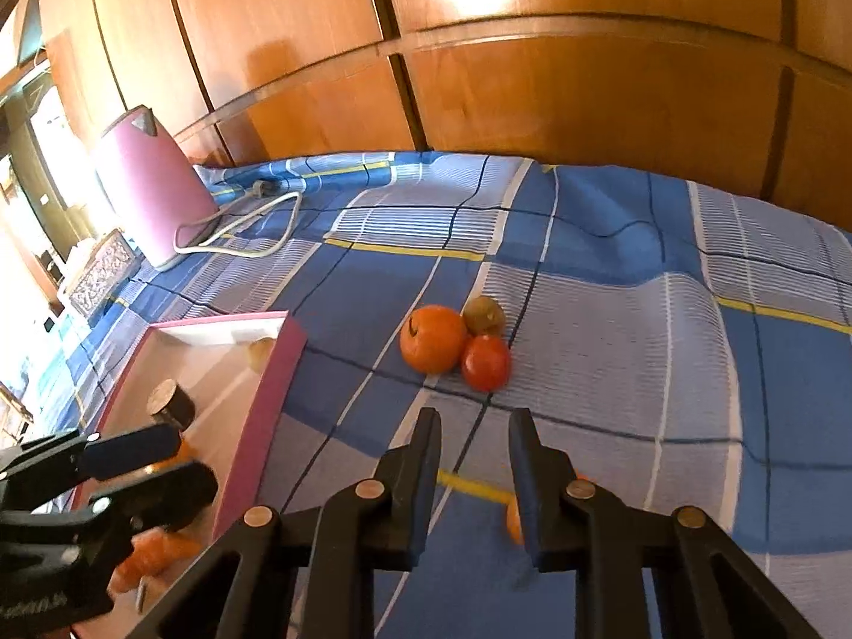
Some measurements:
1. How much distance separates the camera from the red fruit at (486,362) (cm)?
18.8 cm
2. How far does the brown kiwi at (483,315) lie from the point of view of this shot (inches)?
8.3 in
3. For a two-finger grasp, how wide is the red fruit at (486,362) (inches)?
1.0 in
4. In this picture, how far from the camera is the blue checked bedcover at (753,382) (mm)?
167 mm
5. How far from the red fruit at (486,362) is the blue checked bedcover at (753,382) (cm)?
15.7 cm
